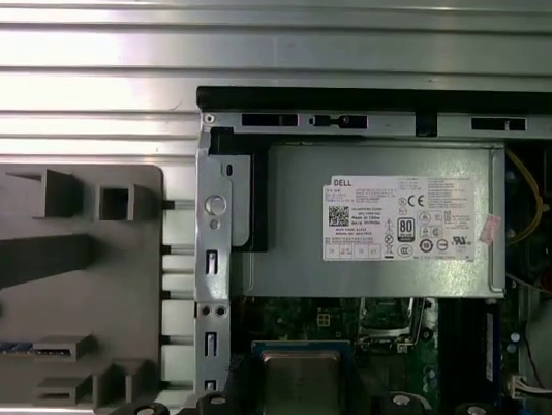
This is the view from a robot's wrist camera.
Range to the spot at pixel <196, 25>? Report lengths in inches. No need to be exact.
15 inches from the camera.

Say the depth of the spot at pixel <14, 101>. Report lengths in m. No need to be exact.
Looks like 0.37 meters.

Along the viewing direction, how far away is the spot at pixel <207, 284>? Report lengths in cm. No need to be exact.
About 19 centimeters from the camera.

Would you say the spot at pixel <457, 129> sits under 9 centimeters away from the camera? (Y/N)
N

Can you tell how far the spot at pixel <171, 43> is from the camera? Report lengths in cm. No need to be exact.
It's 37 centimeters away.

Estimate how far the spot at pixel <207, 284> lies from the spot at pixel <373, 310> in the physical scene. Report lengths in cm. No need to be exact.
It's about 20 centimeters.

